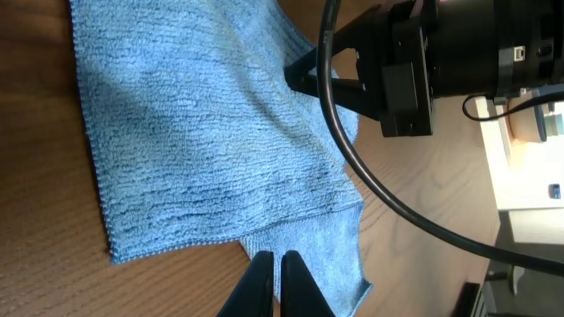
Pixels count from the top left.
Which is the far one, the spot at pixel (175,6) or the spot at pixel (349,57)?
spot at pixel (349,57)
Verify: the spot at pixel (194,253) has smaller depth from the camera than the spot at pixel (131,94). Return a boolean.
False
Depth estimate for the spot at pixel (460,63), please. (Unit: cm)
17.1
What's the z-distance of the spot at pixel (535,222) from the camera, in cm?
294.5
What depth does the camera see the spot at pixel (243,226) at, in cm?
19.0
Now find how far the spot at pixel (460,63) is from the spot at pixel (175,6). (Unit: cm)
15.2
